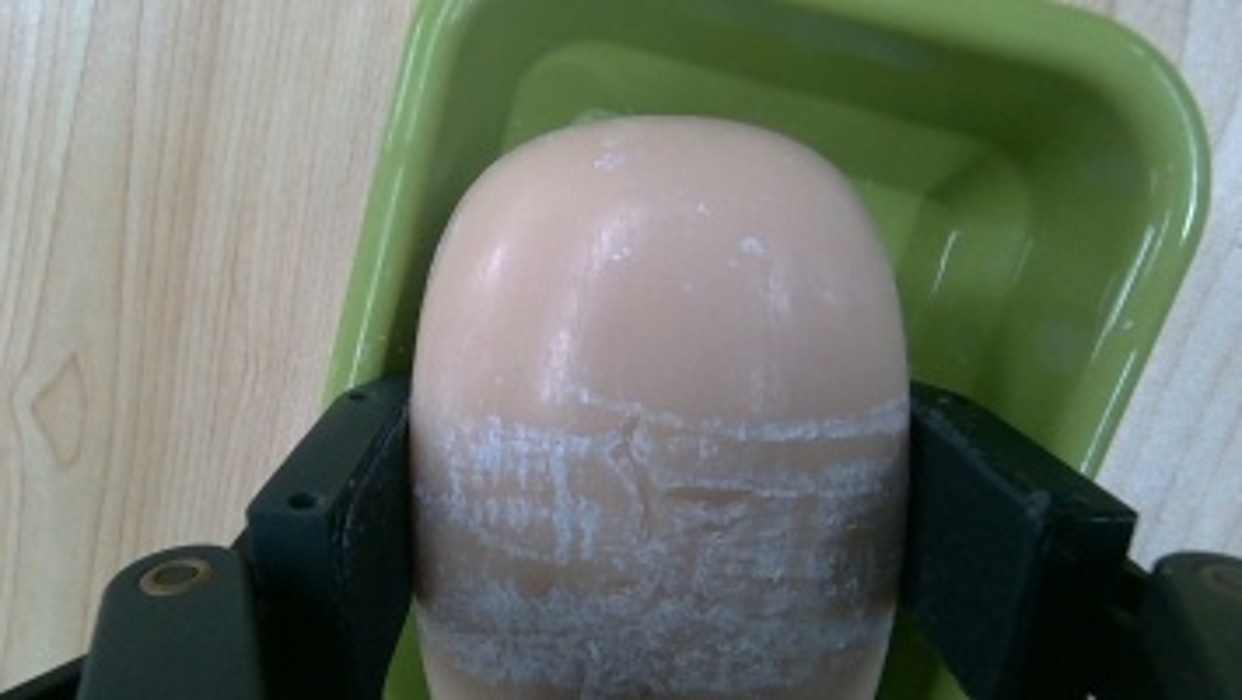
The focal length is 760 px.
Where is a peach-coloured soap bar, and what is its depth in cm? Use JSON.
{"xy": [659, 414], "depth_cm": 6.6}
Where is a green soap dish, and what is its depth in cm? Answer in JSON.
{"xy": [998, 113], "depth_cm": 9.3}
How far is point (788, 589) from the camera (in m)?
0.071
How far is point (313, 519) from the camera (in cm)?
6.3
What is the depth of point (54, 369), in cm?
13.8
